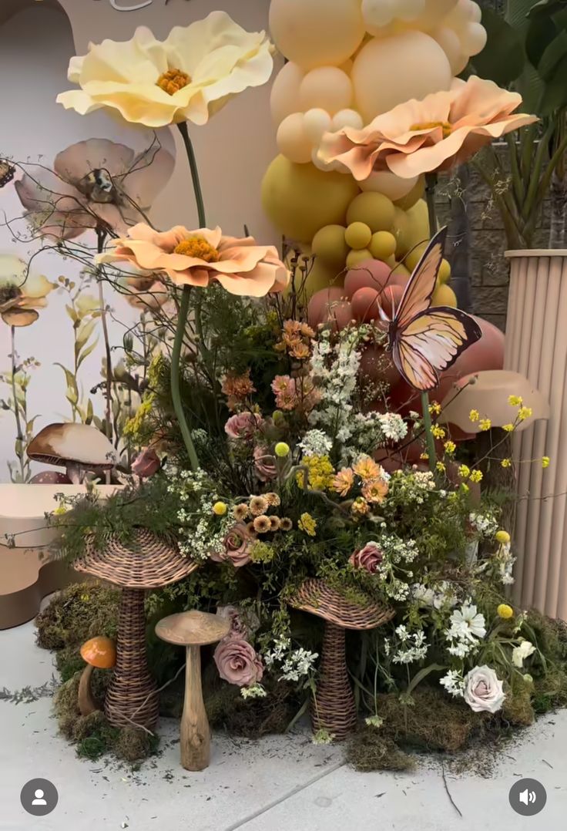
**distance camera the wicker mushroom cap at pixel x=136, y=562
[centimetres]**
268.4 cm, roughly.

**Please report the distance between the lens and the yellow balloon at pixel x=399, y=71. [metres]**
Estimated at 2.876 m.

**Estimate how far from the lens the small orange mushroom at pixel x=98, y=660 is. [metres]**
Roughly 2.814 m from the viewpoint.

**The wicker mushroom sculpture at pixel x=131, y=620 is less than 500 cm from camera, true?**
Yes.

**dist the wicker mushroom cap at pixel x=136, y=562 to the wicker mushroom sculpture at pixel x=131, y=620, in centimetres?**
Close to 19.8 cm.

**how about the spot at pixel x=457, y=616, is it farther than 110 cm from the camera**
Yes.

